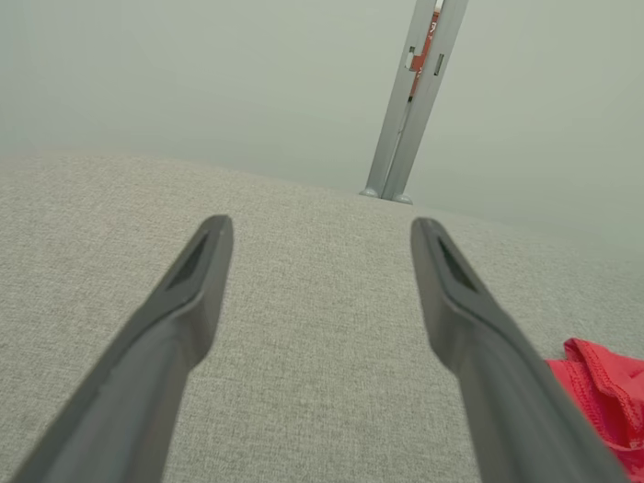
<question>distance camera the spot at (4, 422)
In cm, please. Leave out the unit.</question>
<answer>20.5</answer>
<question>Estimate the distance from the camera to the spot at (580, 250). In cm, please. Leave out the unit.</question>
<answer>48.9</answer>
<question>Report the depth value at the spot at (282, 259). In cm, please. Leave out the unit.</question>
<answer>34.7</answer>
